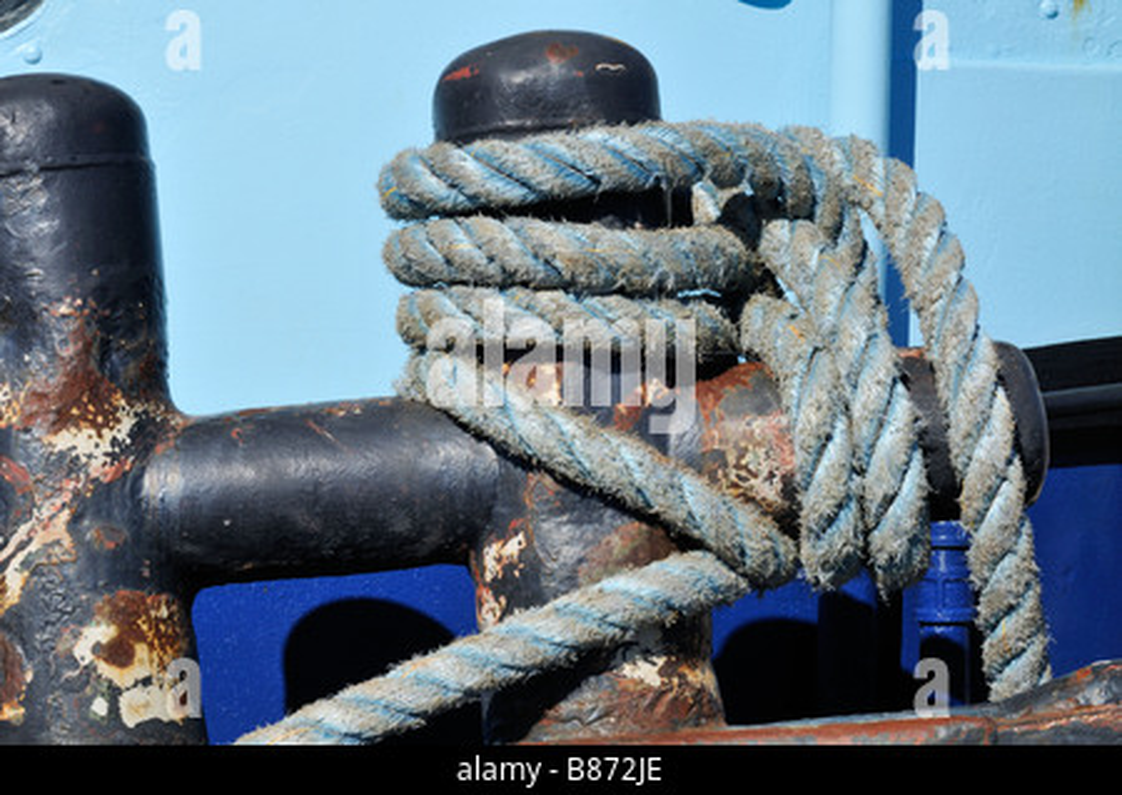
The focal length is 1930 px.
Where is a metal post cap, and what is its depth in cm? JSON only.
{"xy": [544, 85], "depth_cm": 117.2}
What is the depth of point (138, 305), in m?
1.196
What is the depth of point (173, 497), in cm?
115.7
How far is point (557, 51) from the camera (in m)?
1.176
